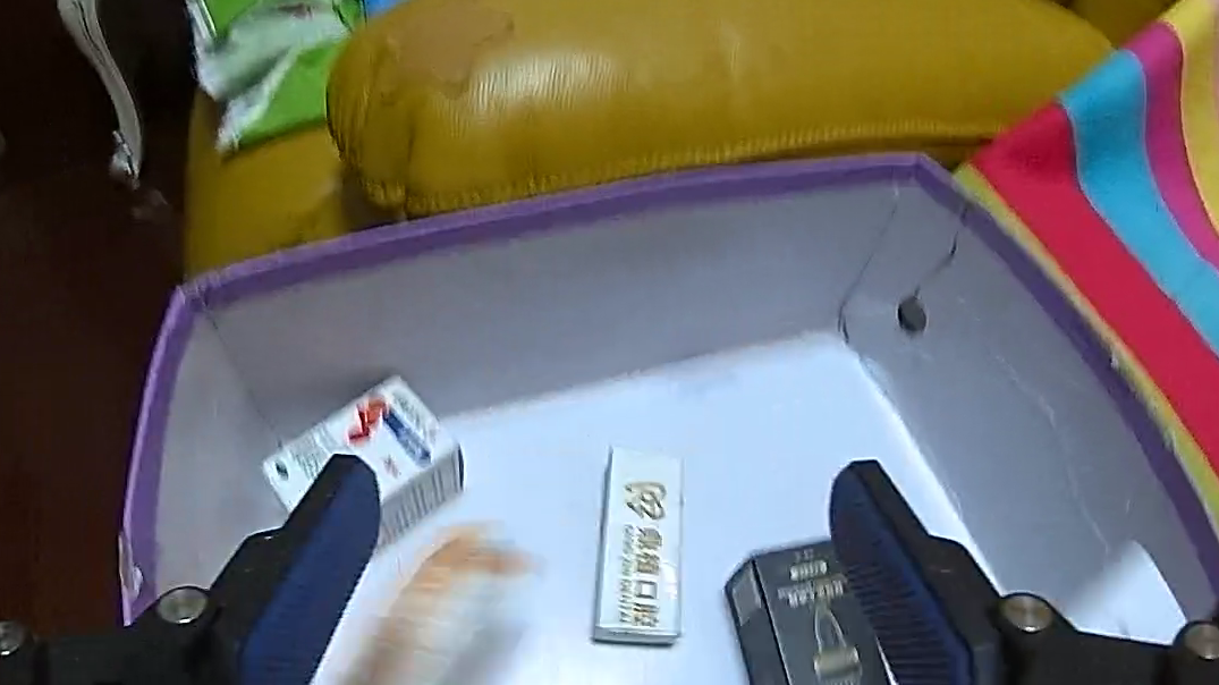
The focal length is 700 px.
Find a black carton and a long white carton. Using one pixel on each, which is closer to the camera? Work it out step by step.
Black carton: at (802, 661), depth ≈ 20.5 cm
Long white carton: at (643, 548), depth ≈ 25.5 cm
Depths: 20.5 < 25.5
Closer to the camera: black carton
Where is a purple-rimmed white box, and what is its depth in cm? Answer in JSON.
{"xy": [853, 276], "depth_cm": 32.9}
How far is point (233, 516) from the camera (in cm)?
21.0
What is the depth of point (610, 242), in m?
0.259
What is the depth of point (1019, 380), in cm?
25.5
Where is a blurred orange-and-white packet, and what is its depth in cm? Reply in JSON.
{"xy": [433, 627], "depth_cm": 21.6}
